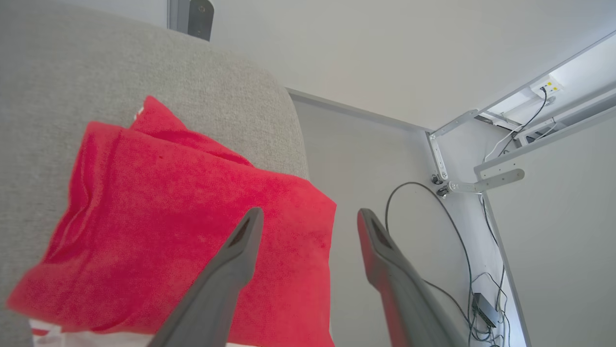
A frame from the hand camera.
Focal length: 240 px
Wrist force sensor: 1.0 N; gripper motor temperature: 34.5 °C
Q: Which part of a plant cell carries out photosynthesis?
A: The chloroplast
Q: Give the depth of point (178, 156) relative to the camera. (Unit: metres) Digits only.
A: 0.19
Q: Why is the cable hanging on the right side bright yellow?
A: The cable on the right is actually black, not yellow.
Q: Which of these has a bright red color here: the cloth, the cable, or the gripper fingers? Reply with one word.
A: Cloth
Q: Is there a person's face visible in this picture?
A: No, there is no face in view.
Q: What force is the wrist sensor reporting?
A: The wrist sensor is reporting a force of 1.0 N.
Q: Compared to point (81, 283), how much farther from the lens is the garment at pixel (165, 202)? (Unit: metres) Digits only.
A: 0.04
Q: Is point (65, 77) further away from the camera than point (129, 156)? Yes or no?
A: Yes
